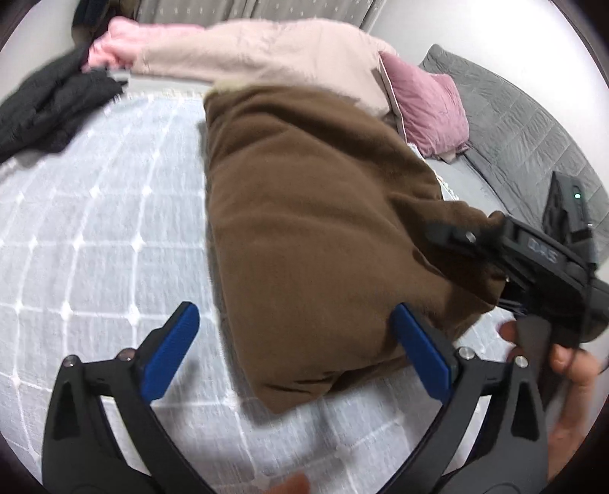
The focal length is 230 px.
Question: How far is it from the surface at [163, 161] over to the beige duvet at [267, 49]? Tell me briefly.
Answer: My estimate is 57.5 centimetres.

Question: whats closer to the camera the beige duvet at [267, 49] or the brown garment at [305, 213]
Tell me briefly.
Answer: The brown garment sits closer.

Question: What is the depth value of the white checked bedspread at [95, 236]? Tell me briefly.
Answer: Maybe 17.2 centimetres.

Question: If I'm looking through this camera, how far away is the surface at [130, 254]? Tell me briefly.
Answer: 17.7 centimetres.

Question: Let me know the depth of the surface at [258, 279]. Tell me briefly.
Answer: Approximately 12.9 centimetres.

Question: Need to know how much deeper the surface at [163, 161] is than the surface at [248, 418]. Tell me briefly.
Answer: My estimate is 12.2 centimetres.

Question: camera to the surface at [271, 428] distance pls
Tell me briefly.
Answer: 13.7 centimetres, roughly.

